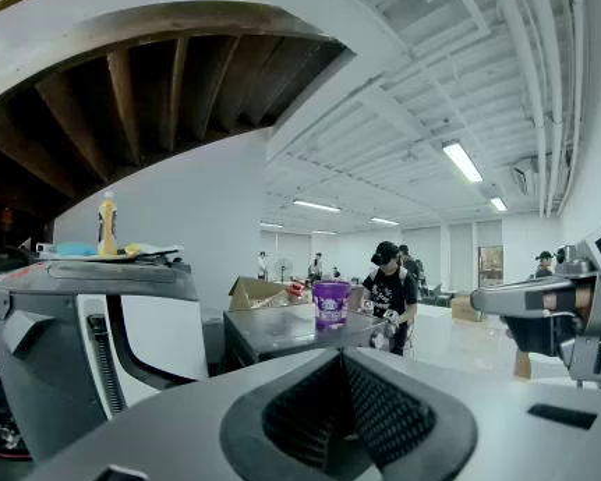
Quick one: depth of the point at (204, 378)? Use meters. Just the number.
0.6
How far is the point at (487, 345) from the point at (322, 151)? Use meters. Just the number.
4.0
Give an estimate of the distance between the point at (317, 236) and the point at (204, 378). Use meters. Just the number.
5.4
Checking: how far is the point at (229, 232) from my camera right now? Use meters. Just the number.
1.9
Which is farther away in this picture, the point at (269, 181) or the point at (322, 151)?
point at (269, 181)
